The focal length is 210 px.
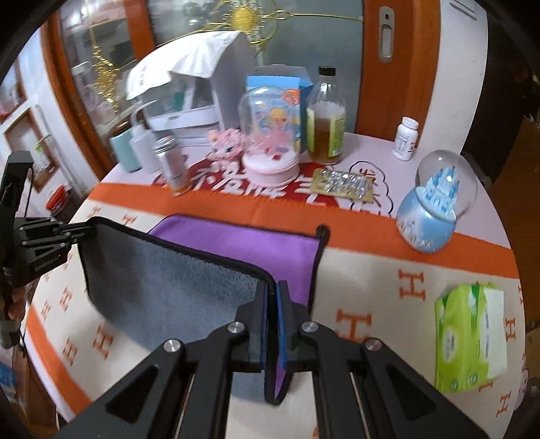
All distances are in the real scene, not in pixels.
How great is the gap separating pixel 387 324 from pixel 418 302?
59 millimetres

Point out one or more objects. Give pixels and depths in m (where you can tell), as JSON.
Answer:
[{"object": "green tissue pack", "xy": [469, 338]}, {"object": "glass bottle", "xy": [326, 118]}, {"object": "blister pack", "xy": [344, 184], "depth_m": 0.348}, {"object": "snow globe", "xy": [435, 203], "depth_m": 0.214}]

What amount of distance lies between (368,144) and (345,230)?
0.296 m

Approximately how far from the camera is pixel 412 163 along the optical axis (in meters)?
0.398

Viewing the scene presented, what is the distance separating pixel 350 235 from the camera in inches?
11.55

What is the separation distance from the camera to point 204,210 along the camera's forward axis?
0.350m

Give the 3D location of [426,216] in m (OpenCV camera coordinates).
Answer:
(0.211, -0.022, 0.221)

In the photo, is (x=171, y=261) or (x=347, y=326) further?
(x=347, y=326)

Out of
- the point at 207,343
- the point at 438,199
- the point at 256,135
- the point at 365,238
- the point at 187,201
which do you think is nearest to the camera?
the point at 207,343

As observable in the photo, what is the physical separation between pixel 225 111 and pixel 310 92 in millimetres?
200

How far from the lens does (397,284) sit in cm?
23.8

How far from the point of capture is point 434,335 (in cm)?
18.5

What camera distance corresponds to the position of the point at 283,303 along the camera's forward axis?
9.7 cm

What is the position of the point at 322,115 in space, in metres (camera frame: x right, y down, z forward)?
(0.092, -0.207, 0.318)

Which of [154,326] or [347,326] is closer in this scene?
[154,326]

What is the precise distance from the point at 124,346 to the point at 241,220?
276mm

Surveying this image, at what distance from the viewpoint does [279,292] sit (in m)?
0.110

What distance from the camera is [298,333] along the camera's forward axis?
0.246 ft
